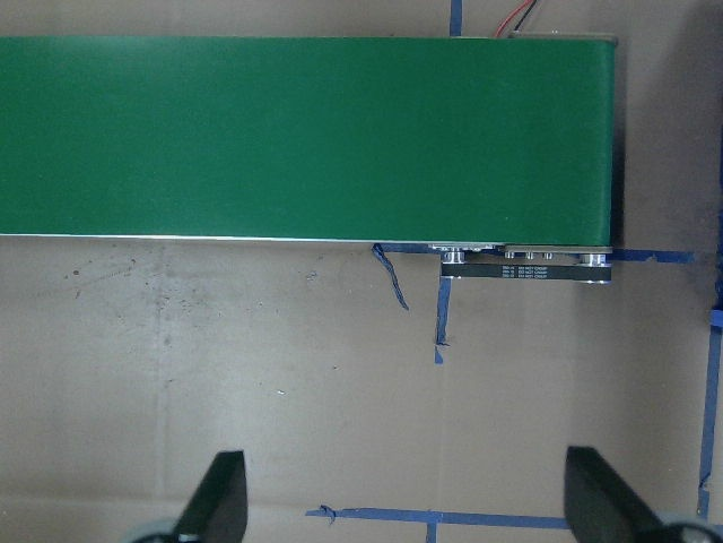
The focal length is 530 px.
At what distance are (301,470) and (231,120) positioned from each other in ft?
1.000

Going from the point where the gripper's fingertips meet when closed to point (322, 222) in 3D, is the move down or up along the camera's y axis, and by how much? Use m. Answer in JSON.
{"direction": "up", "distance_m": 0.094}

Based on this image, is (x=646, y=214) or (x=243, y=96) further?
(x=646, y=214)

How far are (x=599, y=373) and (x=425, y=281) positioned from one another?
0.173m

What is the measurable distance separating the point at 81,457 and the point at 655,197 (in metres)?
0.561

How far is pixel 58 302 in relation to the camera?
472 mm

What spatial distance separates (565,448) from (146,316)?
391 mm

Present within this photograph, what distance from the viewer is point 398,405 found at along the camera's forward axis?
46.7 cm

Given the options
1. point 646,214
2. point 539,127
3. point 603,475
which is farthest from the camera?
point 646,214

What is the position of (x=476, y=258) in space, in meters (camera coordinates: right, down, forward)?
(0.087, -0.010, 0.406)

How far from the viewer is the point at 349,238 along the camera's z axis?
387 mm

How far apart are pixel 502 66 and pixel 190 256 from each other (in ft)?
0.986

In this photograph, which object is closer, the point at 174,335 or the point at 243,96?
the point at 243,96

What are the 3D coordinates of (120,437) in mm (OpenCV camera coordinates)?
(-221, 150, 476)

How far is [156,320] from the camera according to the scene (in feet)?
1.543

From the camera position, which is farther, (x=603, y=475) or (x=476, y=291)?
(x=476, y=291)

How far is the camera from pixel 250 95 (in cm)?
38.9

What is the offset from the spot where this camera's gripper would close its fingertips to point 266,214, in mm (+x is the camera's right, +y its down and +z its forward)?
(-84, -100, 230)

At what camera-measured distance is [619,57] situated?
44.8cm

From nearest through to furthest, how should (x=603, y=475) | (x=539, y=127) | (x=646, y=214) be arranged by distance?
(x=603, y=475) < (x=539, y=127) < (x=646, y=214)

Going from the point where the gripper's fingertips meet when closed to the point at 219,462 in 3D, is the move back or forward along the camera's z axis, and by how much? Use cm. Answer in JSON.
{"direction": "back", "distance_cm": 2.3}

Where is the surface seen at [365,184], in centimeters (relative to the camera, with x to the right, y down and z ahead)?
(0.1, -6.4, 38.8)

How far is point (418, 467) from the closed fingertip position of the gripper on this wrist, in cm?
33.2

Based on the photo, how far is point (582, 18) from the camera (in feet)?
1.470

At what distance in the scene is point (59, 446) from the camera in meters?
0.478

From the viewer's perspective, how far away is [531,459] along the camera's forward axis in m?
0.466

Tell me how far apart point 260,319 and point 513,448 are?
25.2 centimetres
